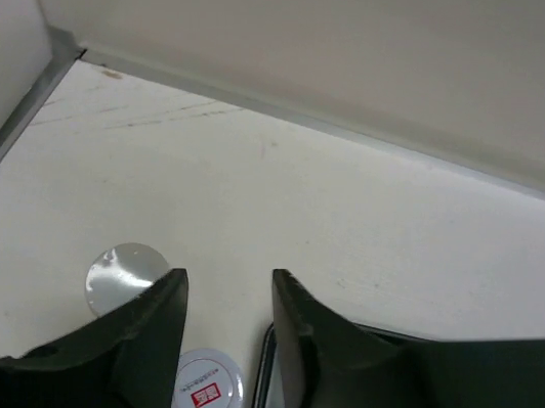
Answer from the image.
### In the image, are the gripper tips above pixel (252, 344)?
Yes

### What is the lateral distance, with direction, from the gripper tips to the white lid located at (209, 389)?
Left: 1.9 cm

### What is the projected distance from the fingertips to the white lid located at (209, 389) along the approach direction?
1.6 cm

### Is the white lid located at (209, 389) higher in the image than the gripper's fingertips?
No

